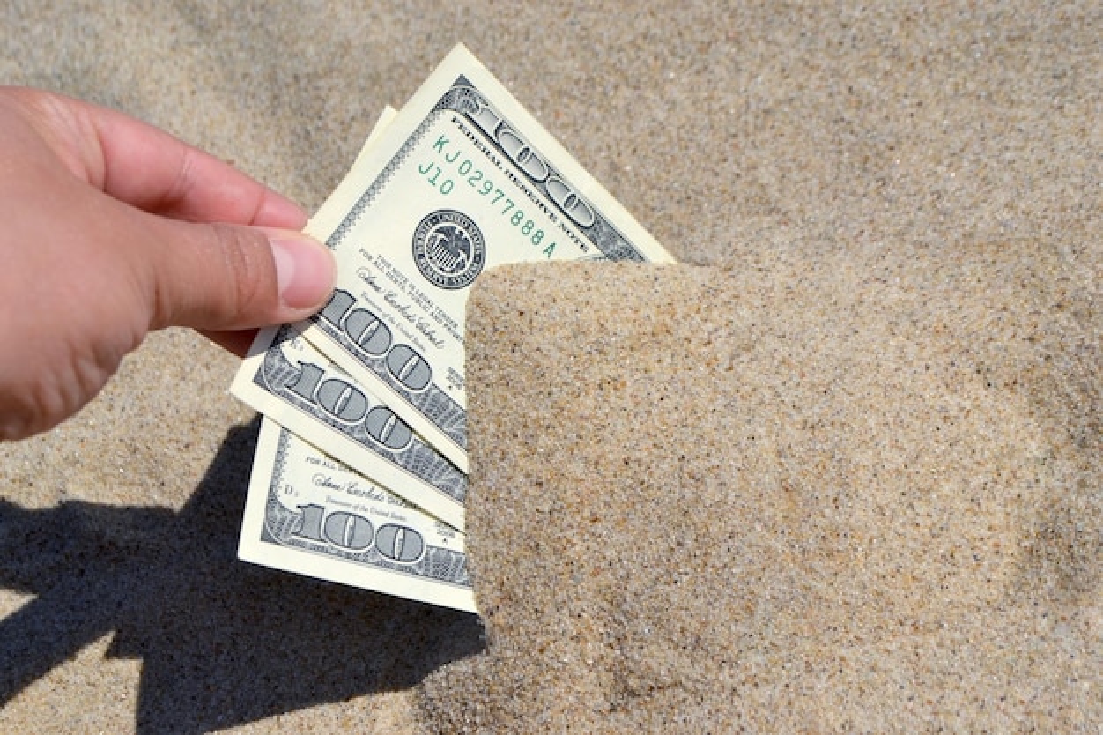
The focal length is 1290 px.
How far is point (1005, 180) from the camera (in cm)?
26.8
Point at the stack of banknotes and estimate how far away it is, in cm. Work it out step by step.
Location: (406, 337)
Edges: (310, 575), (506, 94)
Span in pixels = sqrt((506 - 310)**2 + (575 - 94)**2) = 519 px
Actual span ~ 10.6 cm
Distance from the camera = focal length * actual span / span in pixels = 1290 * 10.6 / 519 = 26.3 cm
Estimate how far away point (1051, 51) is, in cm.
28.0
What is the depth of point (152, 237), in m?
0.224
